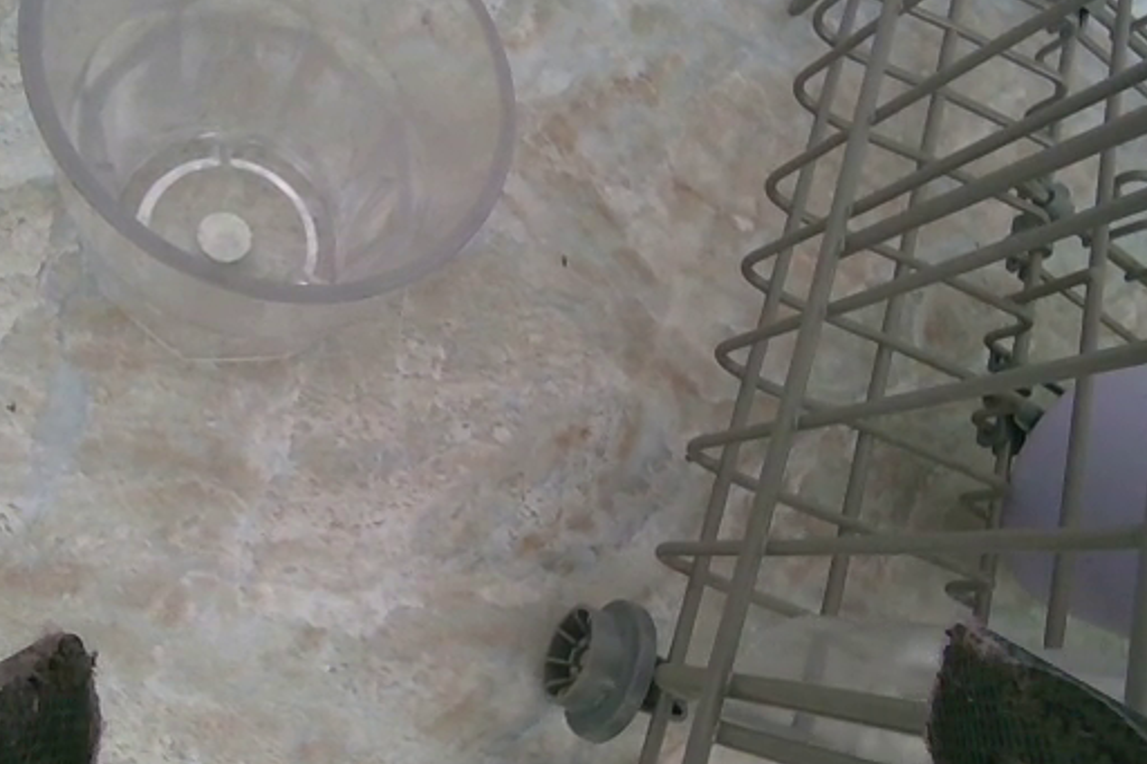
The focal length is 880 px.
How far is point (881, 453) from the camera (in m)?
0.31
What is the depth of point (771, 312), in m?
0.30
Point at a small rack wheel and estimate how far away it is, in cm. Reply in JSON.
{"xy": [599, 673], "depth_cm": 21.8}
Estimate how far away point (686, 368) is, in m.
0.28
